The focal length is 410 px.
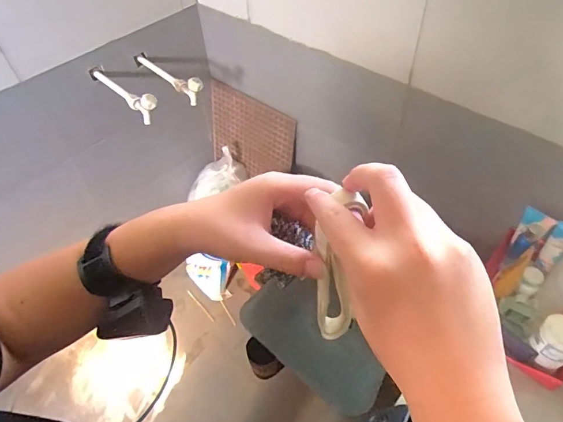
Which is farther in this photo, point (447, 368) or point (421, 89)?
point (421, 89)

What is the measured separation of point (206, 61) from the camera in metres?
1.682

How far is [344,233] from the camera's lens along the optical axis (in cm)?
21.8

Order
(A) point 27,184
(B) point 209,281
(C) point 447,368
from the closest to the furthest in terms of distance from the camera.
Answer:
(C) point 447,368 < (A) point 27,184 < (B) point 209,281

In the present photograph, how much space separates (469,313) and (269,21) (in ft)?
4.378

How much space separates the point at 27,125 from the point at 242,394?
112.4 centimetres

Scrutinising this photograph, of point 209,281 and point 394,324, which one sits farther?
point 209,281

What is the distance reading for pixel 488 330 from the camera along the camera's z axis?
20.6 cm

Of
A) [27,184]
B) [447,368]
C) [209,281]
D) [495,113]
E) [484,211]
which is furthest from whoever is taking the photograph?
[209,281]

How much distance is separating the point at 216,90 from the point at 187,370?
1120 millimetres

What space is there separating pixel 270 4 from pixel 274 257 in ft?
4.008

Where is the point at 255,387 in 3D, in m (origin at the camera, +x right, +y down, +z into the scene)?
(-0.089, 0.614, 1.422)

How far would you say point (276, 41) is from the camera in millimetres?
1396

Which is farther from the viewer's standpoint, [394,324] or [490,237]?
[490,237]

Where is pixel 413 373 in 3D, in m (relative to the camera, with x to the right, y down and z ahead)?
(0.069, 0.085, 0.214)

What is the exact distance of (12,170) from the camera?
1.346 meters

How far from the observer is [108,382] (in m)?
1.504

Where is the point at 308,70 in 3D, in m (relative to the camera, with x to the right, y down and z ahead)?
(0.089, -0.464, 1.362)

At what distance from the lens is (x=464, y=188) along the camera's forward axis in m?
1.244

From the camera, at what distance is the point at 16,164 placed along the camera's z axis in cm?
134.4

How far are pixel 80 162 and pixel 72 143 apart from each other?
0.082 metres

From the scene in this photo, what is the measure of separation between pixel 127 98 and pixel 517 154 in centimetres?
113.2

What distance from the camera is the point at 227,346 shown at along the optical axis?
1.534 meters
